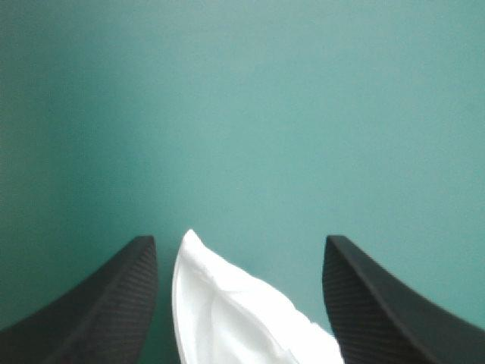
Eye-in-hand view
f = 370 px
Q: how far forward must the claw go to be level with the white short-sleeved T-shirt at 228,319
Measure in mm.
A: About 43 mm, forward only.
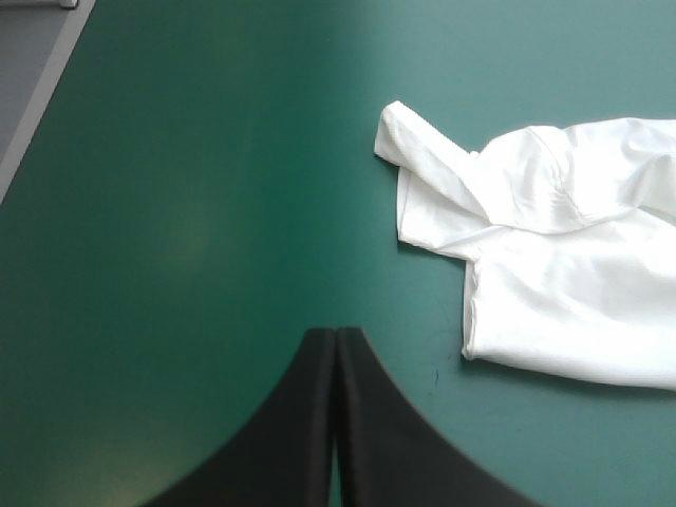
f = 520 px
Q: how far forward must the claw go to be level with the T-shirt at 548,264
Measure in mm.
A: About 237 mm, forward only.
